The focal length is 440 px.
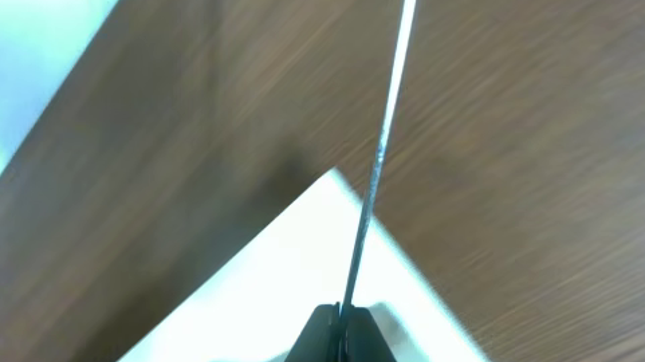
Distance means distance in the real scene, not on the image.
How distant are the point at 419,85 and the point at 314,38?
0.248 ft

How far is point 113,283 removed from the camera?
1.269 feet

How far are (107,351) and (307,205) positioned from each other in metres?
0.284

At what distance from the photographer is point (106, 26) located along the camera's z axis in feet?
1.161

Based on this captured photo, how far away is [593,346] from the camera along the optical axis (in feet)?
0.760

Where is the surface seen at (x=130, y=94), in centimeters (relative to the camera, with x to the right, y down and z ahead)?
(-15.3, -6.9, 35.1)

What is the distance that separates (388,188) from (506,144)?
74mm

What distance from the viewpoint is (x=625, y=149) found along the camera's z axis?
0.213 m

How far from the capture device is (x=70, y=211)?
0.399 meters

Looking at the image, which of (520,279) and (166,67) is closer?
(520,279)

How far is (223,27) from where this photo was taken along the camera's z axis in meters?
0.306

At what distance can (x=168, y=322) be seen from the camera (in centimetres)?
29.2

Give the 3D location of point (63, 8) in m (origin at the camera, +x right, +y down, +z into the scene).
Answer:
(-0.196, -0.131, 0.330)

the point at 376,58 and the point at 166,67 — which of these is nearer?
the point at 376,58

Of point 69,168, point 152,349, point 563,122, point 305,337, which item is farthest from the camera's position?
point 69,168

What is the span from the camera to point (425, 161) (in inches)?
10.14

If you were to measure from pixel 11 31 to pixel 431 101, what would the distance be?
307 millimetres

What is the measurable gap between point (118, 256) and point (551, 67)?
357 millimetres

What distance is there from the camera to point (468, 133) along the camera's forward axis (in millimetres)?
245

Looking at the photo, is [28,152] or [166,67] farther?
[28,152]

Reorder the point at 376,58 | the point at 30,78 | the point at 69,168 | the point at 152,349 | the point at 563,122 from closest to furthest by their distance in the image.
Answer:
the point at 563,122 → the point at 376,58 → the point at 152,349 → the point at 30,78 → the point at 69,168

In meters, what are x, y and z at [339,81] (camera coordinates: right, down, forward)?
(0.011, -0.064, 0.274)

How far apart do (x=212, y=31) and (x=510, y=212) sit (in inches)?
9.16
